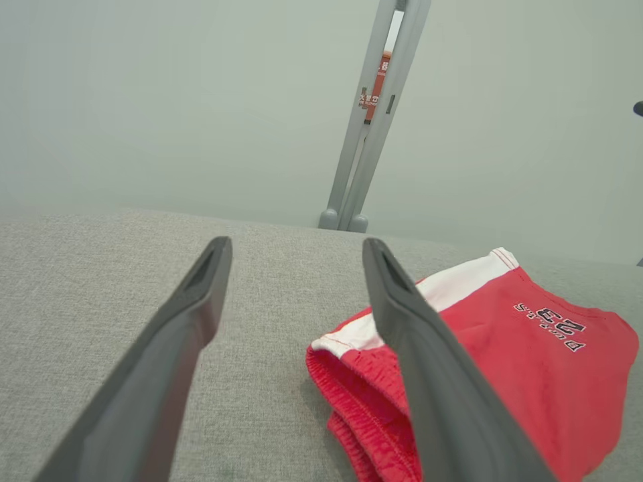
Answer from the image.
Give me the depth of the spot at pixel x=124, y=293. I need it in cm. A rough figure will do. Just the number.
25
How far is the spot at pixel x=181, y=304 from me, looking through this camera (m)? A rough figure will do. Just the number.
0.07
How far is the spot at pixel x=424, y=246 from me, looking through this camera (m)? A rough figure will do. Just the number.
0.45
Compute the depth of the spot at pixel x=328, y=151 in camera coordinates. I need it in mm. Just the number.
674
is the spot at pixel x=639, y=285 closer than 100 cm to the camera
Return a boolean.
true
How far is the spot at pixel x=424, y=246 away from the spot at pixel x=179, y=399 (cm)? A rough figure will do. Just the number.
42
